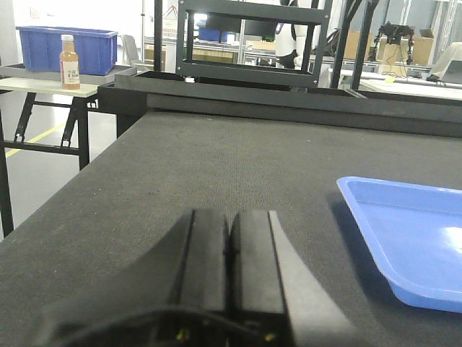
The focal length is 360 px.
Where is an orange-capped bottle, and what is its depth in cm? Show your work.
Location: (69, 62)
Edge pixels: (68, 34), (70, 88)
Size in pixels = √((70 - 68)² + (88 - 34)²) = 54 px
Physical size ≈ 19.4 cm
Depth = focal length · physical size / size in pixels = 360 · 19.4 / 54 = 129.3 cm
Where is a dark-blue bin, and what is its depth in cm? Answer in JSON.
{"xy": [97, 50], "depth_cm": 136.7}
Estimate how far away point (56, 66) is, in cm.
137.5
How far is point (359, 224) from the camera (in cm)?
40.9
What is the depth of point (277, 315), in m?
0.070
